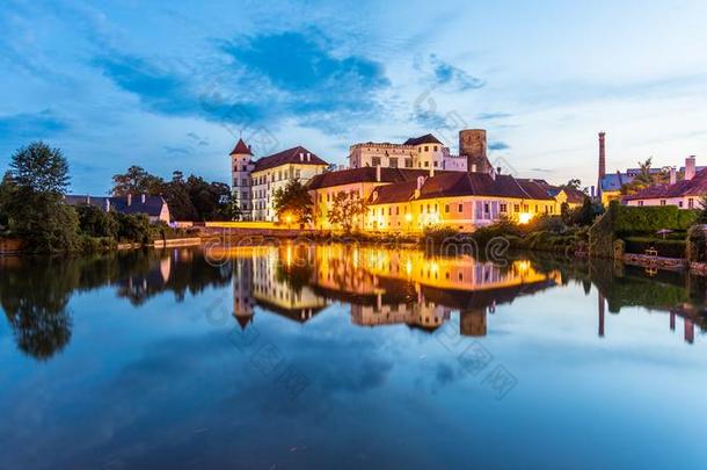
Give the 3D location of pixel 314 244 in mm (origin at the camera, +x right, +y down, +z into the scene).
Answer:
(-3438, 821, 49406)

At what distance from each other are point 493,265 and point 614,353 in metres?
16.2

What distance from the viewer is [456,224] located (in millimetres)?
46906

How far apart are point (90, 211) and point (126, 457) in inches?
1495

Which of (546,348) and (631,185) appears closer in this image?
(546,348)

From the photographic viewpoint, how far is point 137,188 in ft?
253

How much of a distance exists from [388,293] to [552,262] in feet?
47.5

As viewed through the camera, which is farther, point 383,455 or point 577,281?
point 577,281

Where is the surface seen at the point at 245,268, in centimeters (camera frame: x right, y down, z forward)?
(-473, 147, 2436)

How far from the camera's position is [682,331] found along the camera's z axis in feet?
34.7

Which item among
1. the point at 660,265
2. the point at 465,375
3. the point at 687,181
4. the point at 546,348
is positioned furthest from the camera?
the point at 687,181

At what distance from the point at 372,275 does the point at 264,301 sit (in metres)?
6.35

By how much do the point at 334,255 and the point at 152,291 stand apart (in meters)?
16.2

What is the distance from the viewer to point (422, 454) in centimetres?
521

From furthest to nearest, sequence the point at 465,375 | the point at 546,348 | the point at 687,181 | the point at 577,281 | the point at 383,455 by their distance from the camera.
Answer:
the point at 687,181 → the point at 577,281 → the point at 546,348 → the point at 465,375 → the point at 383,455

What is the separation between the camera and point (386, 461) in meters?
5.05

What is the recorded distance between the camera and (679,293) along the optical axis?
15.3m

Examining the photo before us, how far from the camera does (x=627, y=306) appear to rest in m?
13.4

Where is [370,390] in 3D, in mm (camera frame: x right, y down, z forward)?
(214, 1974, 7090)

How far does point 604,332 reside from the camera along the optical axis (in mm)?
10648

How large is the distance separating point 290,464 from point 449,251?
30.6 meters

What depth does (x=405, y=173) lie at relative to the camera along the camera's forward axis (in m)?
65.1

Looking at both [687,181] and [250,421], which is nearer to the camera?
[250,421]
